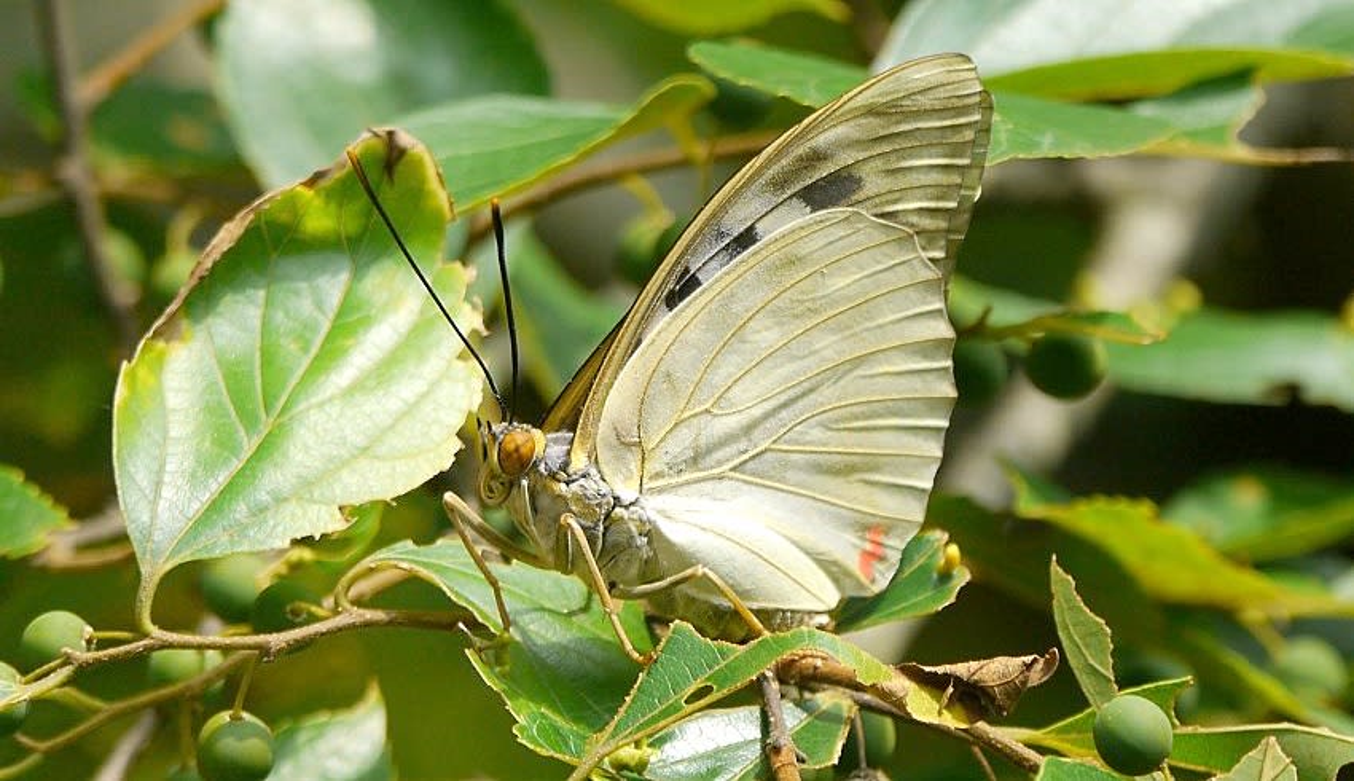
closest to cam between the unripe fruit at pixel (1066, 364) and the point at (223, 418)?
It looks like the point at (223, 418) is nearer.
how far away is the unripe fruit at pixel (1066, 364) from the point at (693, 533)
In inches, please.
Around 1.6 inches.
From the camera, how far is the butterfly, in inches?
7.2 inches from the camera.
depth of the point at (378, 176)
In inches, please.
The depth is 6.7 inches.
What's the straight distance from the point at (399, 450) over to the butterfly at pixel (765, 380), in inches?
The distance is about 1.3 inches.
